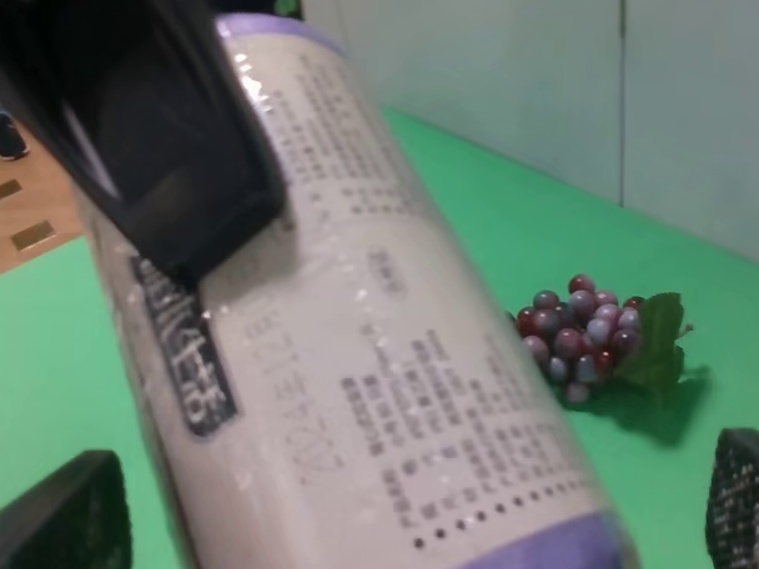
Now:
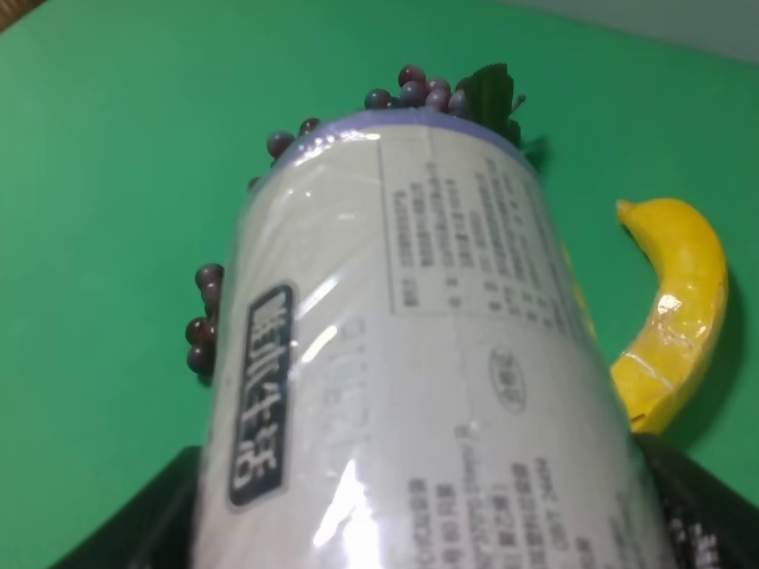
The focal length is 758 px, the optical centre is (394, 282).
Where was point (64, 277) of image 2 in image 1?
hidden
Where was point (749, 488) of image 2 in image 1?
on the gripper
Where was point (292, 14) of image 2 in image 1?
[478, 197]
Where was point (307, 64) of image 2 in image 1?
[486, 244]
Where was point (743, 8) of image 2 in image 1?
out of view
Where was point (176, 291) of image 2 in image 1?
hidden
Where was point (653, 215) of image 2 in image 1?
out of view
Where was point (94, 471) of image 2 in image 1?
out of view
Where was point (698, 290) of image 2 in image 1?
out of view
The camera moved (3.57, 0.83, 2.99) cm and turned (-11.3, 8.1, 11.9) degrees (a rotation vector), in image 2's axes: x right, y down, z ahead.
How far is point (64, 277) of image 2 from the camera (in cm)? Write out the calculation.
Match in image 1: hidden, so can't triangulate
Estimated depth ≈ 52.3 cm
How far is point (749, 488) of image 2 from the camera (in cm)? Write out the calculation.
Match in image 1: it moves with the camera, so can't triangulate
Estimated depth ≈ 9.9 cm
